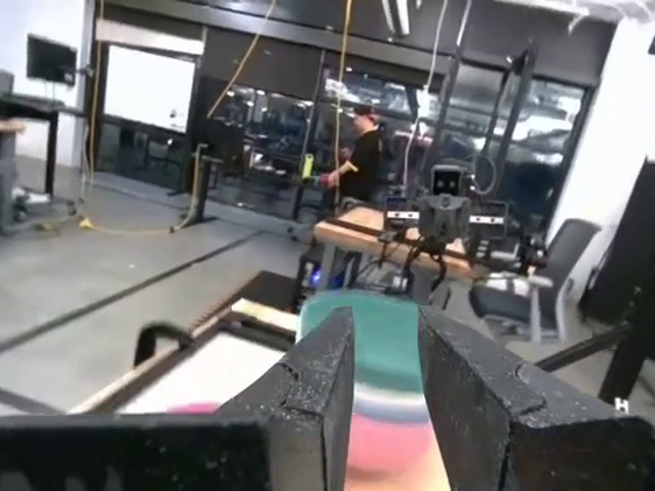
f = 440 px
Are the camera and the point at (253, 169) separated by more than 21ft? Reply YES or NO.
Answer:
NO
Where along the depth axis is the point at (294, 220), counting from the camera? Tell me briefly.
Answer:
The point at (294, 220) sits about 18.0ft away.
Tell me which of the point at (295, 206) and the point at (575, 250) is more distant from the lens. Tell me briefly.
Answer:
The point at (295, 206), I'd say.
